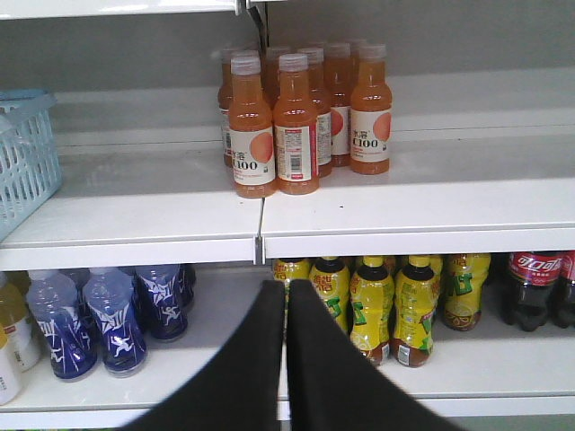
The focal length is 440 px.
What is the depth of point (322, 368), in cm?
7.5
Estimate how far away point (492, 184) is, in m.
0.66
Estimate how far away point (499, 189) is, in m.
0.64
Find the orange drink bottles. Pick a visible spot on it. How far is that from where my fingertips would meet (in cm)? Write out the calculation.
Where the fingertips would meet: pixel (285, 311), depth ≈ 12.0 cm
Orange drink bottles: pixel (296, 126), depth ≈ 61.4 cm
Ahead = object depth - fingertip depth = 61.4 - 12.0 = 49.4 cm
Right of the fingertips ≈ 1.6 cm
Down from the fingertips ≈ -13.3 cm
Total distance = √(ahead² + right² + down²) = √(49.4² + 1.6² + (-13.3)²) = 51.2 cm
